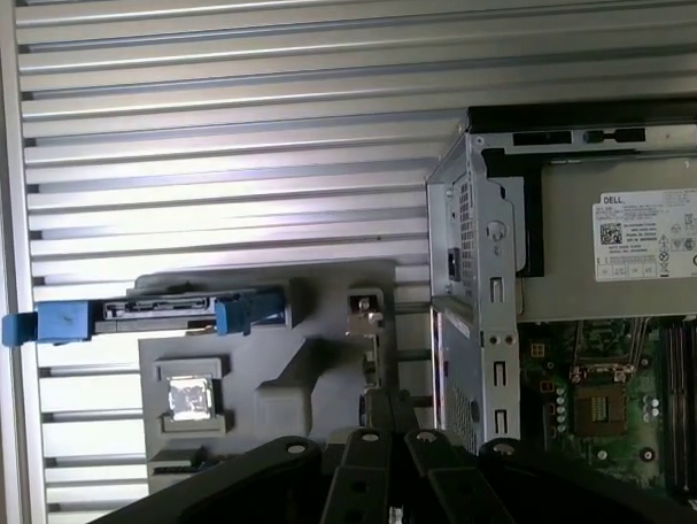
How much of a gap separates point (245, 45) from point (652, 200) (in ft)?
1.07

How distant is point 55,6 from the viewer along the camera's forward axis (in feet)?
1.28

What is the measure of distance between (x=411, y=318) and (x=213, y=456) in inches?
7.94

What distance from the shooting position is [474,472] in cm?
9.2

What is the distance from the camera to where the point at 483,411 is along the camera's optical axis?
0.670ft

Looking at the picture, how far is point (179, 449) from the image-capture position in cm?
37.6

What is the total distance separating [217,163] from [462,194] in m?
0.21

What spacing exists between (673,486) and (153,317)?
0.41 meters

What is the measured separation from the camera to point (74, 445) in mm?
394

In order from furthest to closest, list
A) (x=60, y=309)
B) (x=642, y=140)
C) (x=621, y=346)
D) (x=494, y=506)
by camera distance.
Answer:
1. (x=621, y=346)
2. (x=60, y=309)
3. (x=642, y=140)
4. (x=494, y=506)

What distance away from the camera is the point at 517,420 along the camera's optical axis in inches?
7.98

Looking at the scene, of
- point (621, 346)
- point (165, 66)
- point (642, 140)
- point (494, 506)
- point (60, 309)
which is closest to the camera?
point (494, 506)

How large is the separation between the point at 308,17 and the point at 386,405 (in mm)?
344

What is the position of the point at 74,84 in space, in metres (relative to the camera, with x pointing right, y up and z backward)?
(-0.235, 0.152, -0.390)

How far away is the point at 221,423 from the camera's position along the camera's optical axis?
369mm

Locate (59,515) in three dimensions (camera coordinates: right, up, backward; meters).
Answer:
(-0.252, -0.221, -0.396)

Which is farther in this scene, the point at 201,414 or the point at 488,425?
the point at 201,414

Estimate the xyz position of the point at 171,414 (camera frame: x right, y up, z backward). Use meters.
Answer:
(-0.144, -0.124, -0.371)

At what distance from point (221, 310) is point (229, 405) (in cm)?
19.1

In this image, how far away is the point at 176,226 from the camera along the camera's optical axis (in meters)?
0.39

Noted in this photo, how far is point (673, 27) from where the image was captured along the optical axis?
36.1cm

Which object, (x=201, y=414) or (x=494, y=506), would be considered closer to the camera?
(x=494, y=506)
